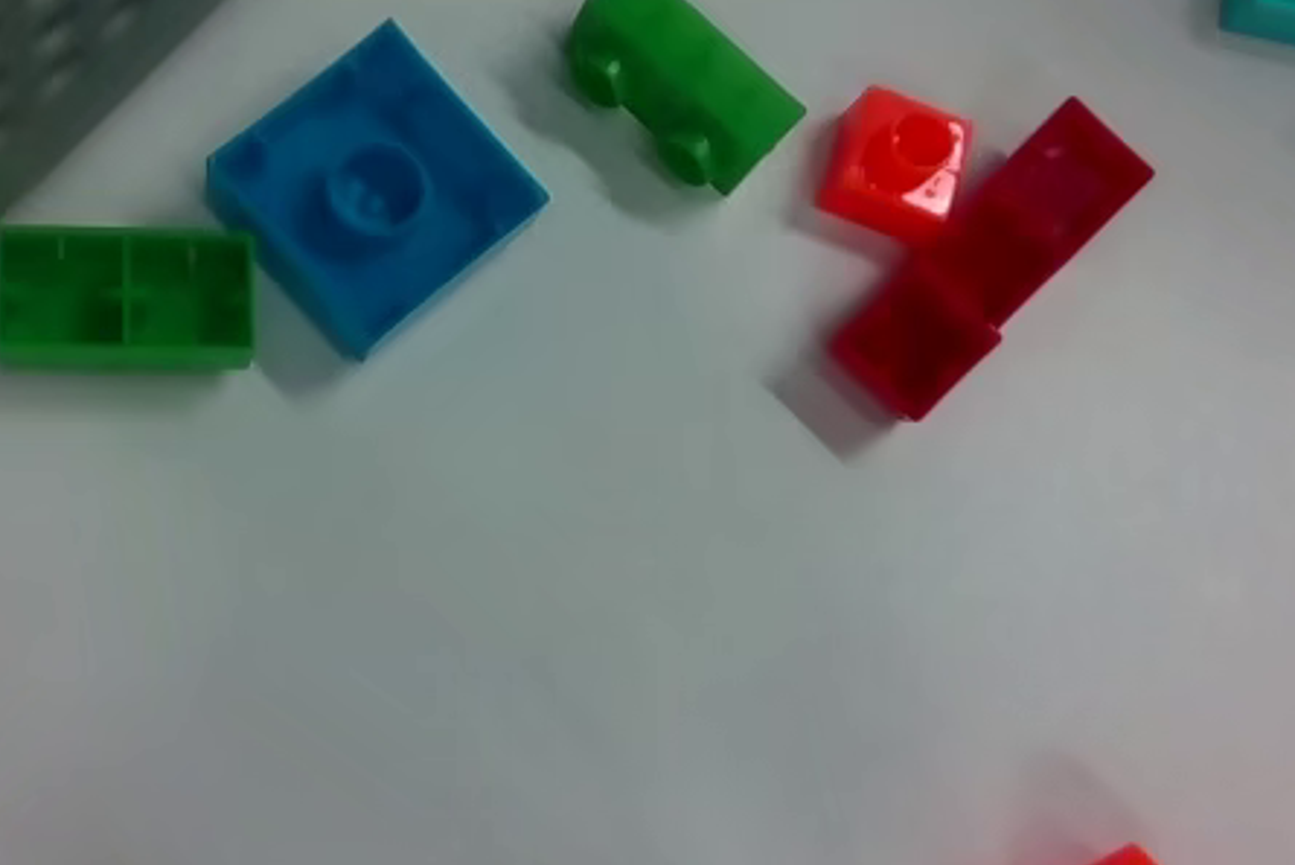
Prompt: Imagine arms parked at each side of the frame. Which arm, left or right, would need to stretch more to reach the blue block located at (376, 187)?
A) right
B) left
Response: A

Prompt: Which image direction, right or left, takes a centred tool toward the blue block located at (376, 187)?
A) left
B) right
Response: A

